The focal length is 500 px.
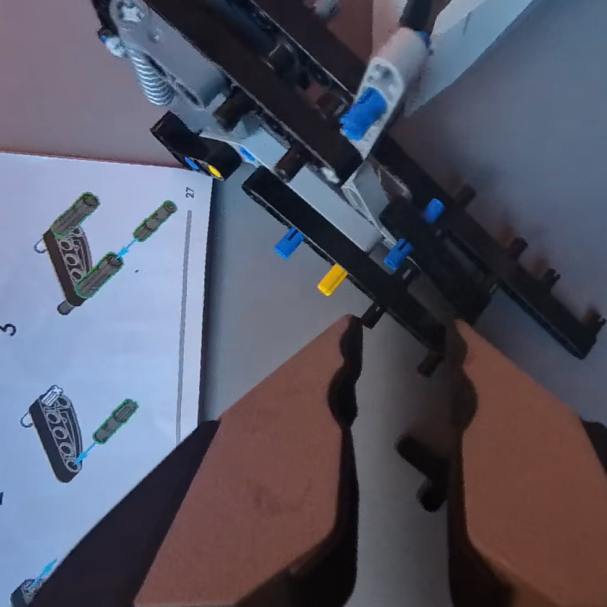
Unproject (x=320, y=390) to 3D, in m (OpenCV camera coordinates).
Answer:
(0.004, 0.019, 0.102)

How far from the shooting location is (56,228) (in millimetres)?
177

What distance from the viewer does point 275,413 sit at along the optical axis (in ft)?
0.319

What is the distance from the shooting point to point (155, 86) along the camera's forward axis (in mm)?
136

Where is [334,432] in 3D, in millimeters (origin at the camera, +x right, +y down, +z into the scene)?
(6, 24, 90)

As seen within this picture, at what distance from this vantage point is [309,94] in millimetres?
130

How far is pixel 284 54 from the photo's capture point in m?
0.123

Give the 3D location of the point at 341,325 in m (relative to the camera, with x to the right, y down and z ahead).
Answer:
(0.011, 0.006, 0.125)

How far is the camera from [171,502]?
80 mm

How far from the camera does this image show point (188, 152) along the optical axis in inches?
6.48

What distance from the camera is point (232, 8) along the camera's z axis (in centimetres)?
12.7

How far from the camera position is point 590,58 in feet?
0.605
